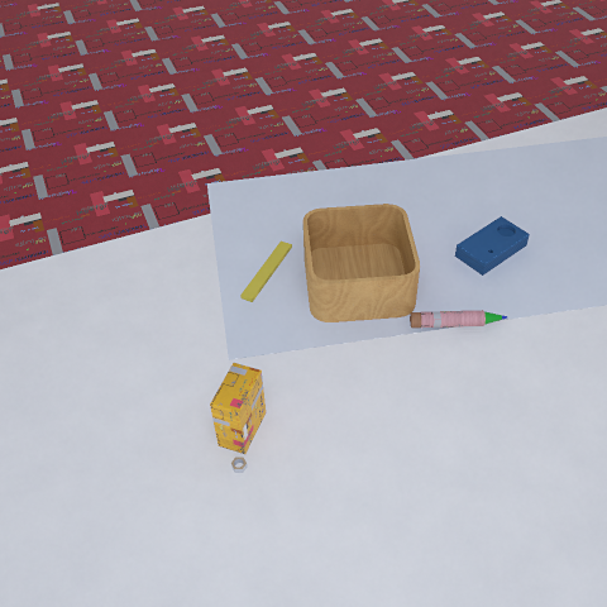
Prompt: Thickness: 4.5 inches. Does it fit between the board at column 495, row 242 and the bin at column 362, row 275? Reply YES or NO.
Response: NO

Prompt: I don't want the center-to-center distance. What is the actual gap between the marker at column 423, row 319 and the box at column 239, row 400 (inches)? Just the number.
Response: 7.2

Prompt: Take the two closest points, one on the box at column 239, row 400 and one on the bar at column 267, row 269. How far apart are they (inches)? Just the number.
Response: 5.5

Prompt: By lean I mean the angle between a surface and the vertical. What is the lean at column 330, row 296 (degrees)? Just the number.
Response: 0

